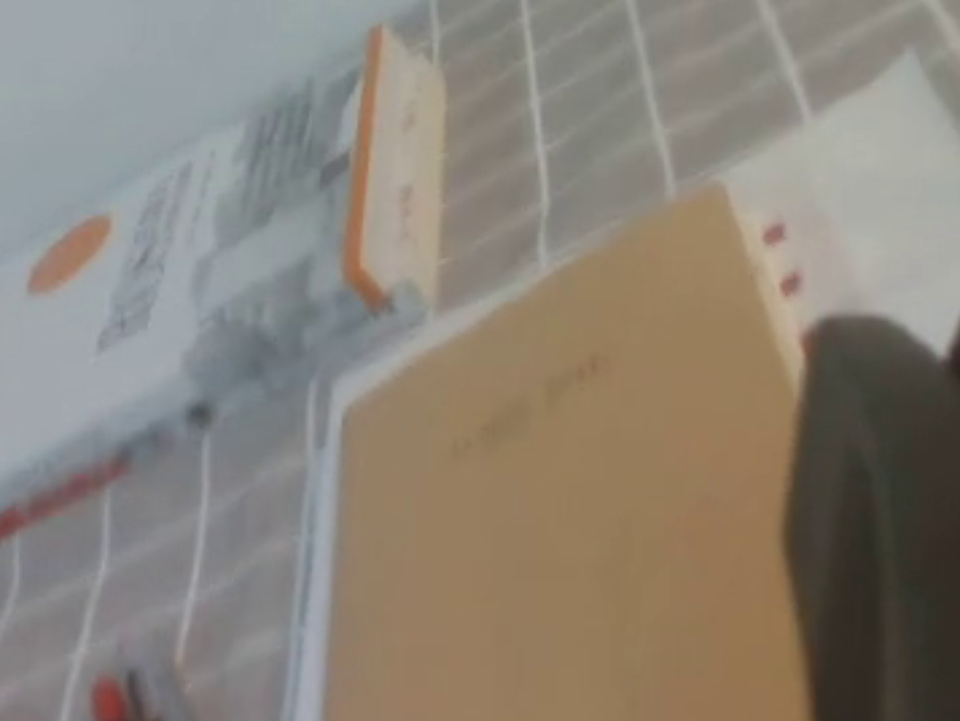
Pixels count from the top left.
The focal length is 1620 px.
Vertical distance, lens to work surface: 27 centimeters
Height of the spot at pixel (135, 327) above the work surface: 3 centimeters
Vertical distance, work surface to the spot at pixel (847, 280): 2 centimeters
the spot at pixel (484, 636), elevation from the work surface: 3 centimeters
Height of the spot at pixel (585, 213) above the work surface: 0 centimeters
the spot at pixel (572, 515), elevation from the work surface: 3 centimeters
